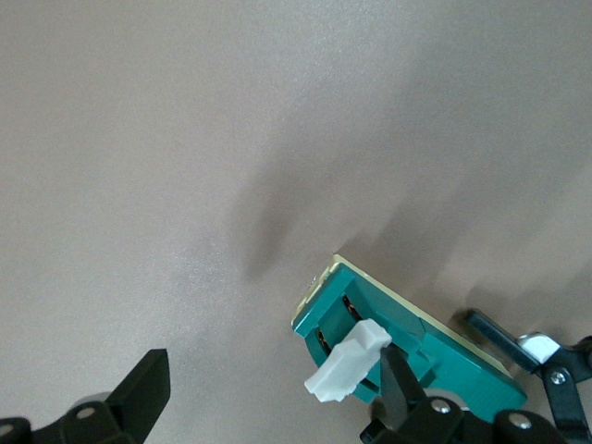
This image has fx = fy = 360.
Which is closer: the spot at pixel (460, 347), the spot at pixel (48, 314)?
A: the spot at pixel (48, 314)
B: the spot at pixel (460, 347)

B

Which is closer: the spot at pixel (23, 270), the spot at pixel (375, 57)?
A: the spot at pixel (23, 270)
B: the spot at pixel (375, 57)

B

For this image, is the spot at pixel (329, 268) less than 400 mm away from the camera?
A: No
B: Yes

B

